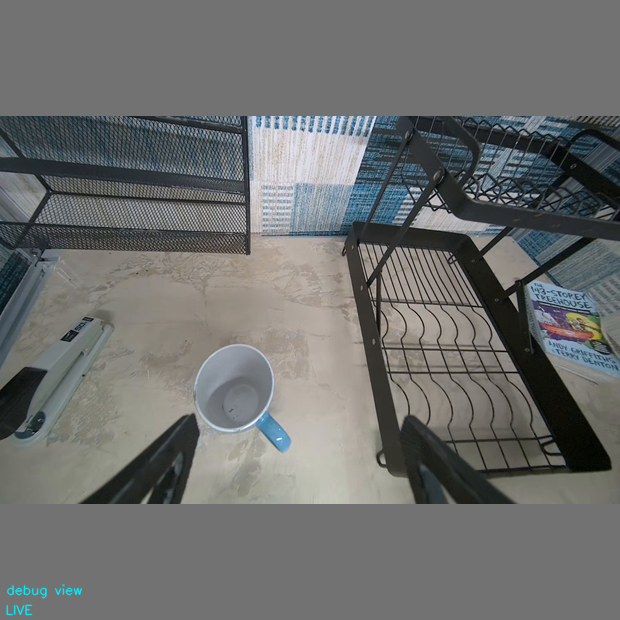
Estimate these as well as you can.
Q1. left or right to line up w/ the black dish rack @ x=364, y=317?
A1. To reach the black dish rack @ x=364, y=317, the hand has to go right.

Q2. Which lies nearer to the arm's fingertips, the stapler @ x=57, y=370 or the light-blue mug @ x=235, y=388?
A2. Comparing distances from the fingertips to the stapler @ x=57, y=370 and to the light-blue mug @ x=235, y=388, the shorter one belongs to the light-blue mug.

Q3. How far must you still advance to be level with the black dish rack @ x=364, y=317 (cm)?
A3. Moving straight along its axis, the tool tip reaches the level of the black dish rack @ x=364, y=317 after 26.5 cm.

